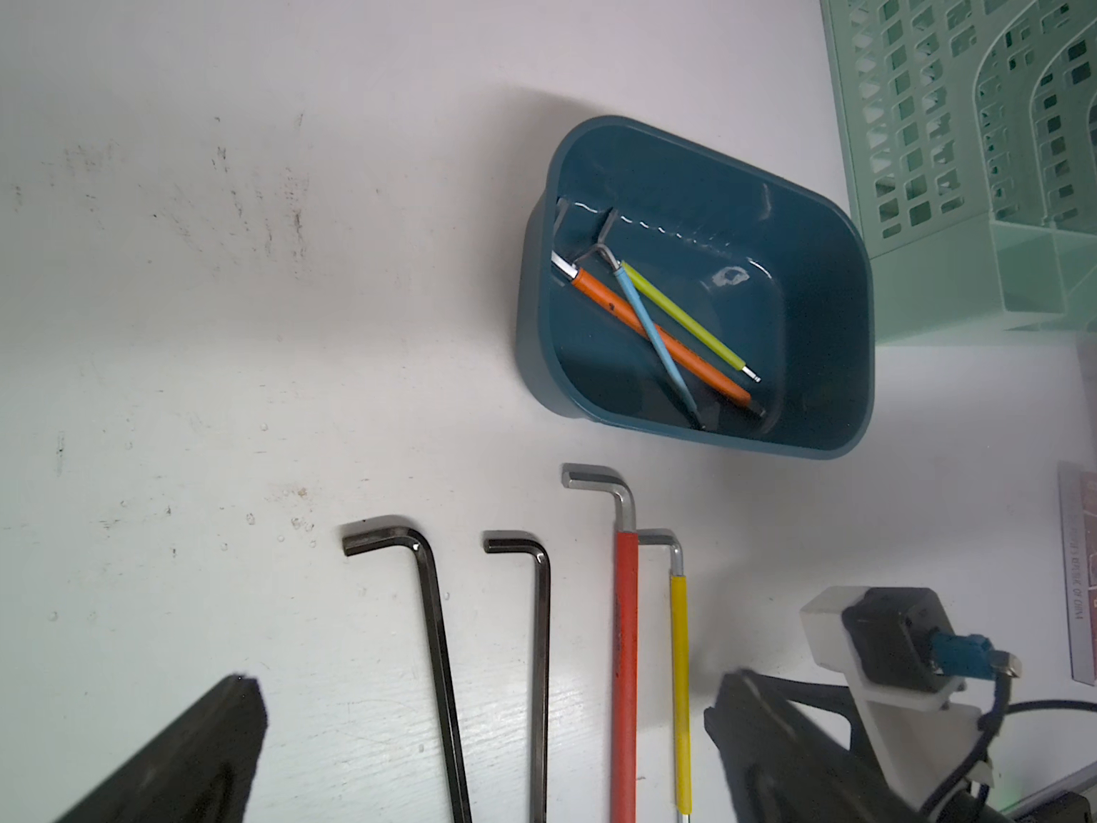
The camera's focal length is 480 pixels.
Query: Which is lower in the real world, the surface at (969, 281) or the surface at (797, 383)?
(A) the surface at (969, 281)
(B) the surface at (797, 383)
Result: (B) the surface at (797, 383)
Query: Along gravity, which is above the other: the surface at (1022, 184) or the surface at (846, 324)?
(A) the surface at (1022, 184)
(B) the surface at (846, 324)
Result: (A) the surface at (1022, 184)
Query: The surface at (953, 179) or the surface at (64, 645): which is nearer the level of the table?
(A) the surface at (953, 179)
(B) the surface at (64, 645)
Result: (B) the surface at (64, 645)
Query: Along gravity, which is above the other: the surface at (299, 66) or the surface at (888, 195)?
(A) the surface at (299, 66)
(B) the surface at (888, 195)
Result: (B) the surface at (888, 195)
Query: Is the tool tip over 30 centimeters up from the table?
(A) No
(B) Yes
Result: (A) No
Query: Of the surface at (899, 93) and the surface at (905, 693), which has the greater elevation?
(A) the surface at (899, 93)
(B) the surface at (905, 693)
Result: (B) the surface at (905, 693)
